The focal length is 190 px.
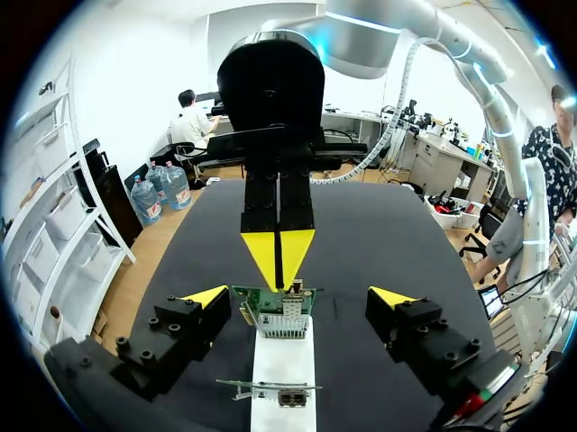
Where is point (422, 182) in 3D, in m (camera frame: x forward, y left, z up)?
(1.634, -1.297, 0.394)

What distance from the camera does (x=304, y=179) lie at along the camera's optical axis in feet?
0.423

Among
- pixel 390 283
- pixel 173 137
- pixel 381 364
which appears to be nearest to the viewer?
pixel 381 364

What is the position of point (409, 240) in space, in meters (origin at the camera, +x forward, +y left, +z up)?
(0.386, -0.262, -0.048)

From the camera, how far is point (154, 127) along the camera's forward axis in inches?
68.25

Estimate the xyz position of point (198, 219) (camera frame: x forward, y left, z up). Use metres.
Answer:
(0.427, 0.244, 0.002)

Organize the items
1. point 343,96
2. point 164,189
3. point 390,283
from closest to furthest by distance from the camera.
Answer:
point 390,283, point 164,189, point 343,96

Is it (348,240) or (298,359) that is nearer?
(298,359)

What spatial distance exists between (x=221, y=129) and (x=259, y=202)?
9.762 feet

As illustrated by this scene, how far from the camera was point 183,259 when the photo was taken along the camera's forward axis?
12.92 inches

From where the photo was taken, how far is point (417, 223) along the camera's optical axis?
1.421 ft

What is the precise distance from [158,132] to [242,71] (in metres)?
2.762

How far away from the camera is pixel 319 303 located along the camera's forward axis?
0.279m

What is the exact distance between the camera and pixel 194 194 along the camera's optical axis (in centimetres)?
192.4

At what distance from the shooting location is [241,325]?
244 mm

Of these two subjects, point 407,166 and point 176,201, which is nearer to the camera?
point 176,201

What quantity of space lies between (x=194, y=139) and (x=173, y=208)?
777mm

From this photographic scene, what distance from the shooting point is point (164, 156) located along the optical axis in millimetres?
1701

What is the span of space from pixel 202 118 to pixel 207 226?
197.0cm

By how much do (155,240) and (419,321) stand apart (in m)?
1.821

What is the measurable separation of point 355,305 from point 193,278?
0.287 meters

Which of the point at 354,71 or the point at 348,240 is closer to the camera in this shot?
the point at 354,71

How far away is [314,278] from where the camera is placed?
1.035ft
